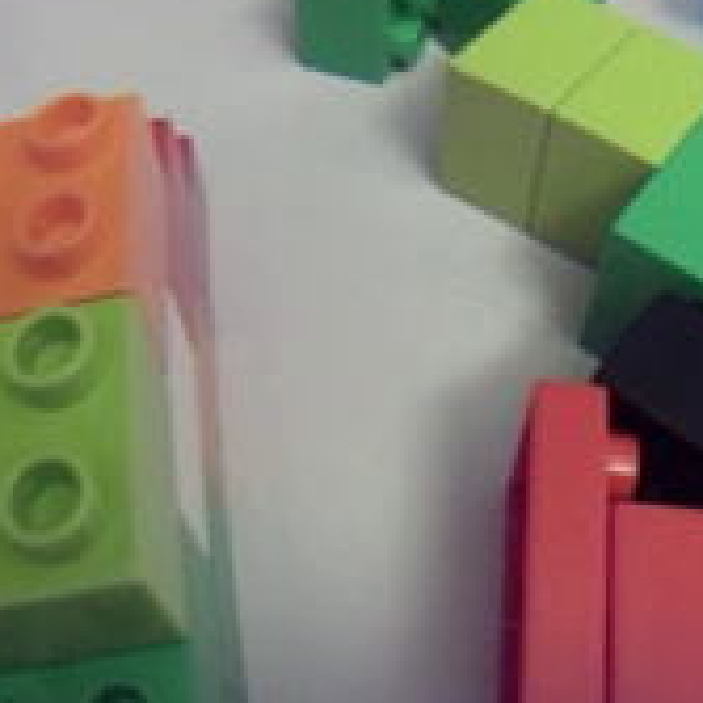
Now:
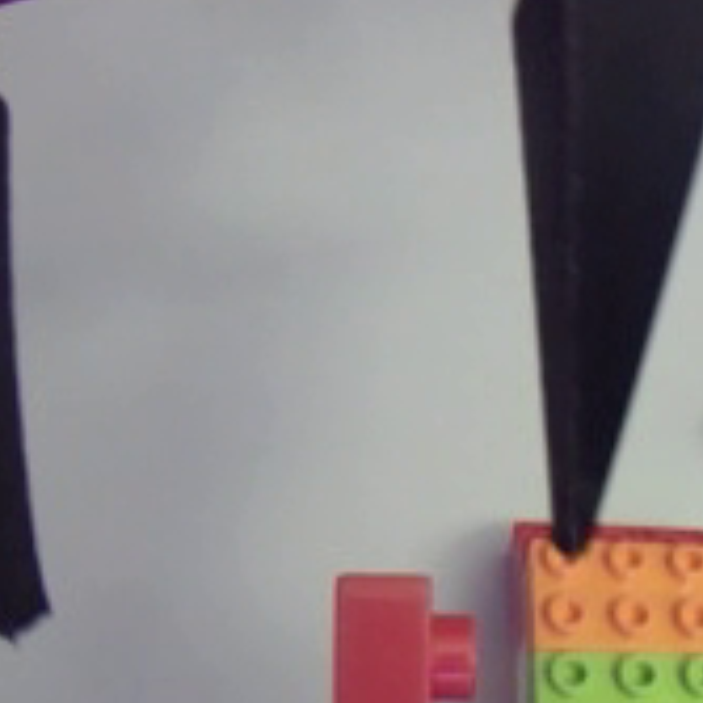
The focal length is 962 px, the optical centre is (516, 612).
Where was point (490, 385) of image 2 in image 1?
out of view
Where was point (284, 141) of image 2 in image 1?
out of view
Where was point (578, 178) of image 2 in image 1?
out of view
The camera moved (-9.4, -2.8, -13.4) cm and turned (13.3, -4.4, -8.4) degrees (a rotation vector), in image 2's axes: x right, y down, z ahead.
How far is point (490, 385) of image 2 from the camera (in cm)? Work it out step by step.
In image 1: out of view, so can't triangulate
Estimated depth ~ 33.8 cm
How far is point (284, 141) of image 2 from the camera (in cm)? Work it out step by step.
In image 1: out of view, so can't triangulate
Estimated depth ~ 40.6 cm
